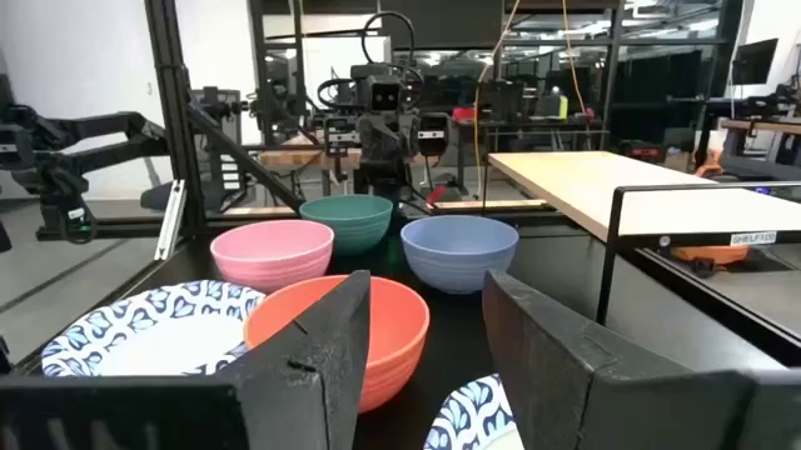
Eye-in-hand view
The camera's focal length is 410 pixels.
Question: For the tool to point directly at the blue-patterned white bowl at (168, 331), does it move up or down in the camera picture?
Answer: down

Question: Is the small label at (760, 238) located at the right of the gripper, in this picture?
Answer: yep

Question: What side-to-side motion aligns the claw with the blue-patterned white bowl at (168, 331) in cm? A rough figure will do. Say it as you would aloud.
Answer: left: twenty-five centimetres

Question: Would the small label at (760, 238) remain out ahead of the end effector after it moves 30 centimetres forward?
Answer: nope

